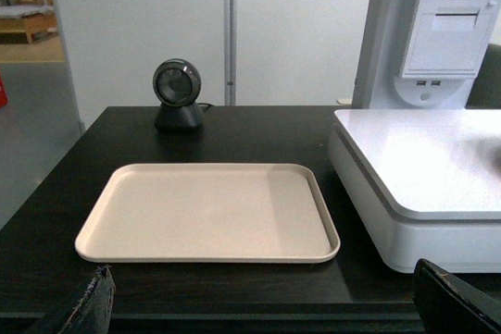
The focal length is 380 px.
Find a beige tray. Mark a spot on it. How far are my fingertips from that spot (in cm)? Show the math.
Where the fingertips would meet: at (261, 272), depth ≈ 10.0 cm
Beige tray: at (158, 212), depth ≈ 49.7 cm
Forward = object depth - fingertip depth = 49.7 - 10.0 = 39.7 cm
Right of the fingertips ≈ -10.1 cm
Down from the fingertips ≈ 0.9 cm
Total distance = sqrt(forward^2 + right^2 + down^2) = sqrt(39.7^2 + (-10.1)^2 + 0.9^2) = 41.0 cm
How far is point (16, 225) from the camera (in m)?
0.475
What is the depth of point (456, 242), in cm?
35.5
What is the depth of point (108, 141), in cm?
69.9
